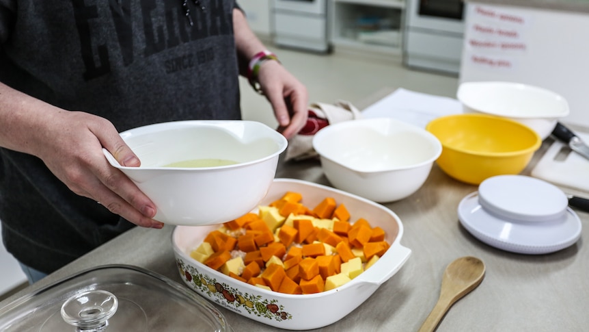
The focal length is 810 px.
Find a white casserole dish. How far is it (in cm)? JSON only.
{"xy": [284, 302], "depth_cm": 97.9}
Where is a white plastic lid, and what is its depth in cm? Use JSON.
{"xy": [521, 215], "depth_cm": 113.9}
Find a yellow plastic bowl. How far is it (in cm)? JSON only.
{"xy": [483, 146], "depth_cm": 138.9}
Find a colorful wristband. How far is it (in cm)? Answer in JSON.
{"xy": [256, 68], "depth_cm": 137.7}
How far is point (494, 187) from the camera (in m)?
1.204
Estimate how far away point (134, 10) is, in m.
1.203
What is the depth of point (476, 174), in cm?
128.4
